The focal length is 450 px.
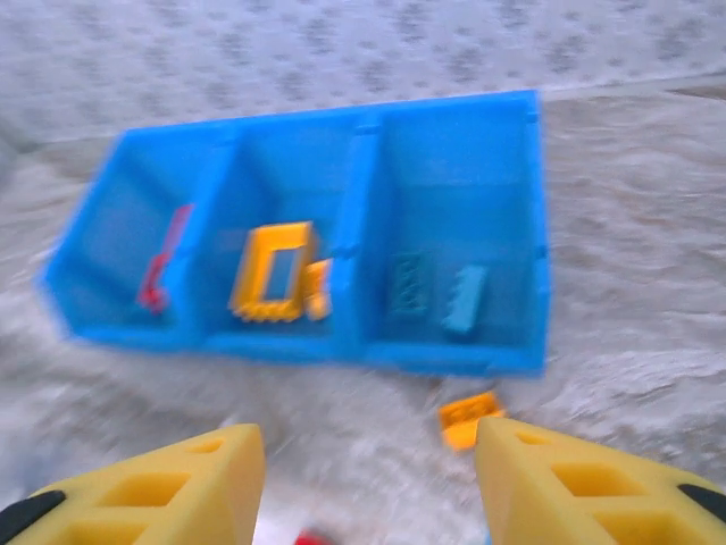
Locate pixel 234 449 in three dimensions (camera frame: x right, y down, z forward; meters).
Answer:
(-0.022, 0.031, 0.077)

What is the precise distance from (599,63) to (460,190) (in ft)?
0.784

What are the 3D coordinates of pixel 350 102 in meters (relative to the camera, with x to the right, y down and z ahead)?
(-0.018, -0.238, 0.621)

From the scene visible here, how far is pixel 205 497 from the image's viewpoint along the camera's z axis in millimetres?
63

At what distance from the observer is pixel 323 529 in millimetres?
354

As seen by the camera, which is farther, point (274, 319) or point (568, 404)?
point (274, 319)

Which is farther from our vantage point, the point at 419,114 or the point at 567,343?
the point at 419,114

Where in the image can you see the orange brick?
[470,418]

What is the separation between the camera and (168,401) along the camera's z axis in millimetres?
446

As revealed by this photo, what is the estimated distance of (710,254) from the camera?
0.392 meters

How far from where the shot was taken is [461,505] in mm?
340

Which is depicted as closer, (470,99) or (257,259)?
(470,99)

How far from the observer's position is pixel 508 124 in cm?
40.9

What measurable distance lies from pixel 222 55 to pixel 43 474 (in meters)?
0.525

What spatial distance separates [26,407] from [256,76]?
48.7cm

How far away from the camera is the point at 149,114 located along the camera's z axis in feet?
2.263

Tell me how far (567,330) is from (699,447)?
0.401 ft

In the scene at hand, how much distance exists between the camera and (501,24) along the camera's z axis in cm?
49.8
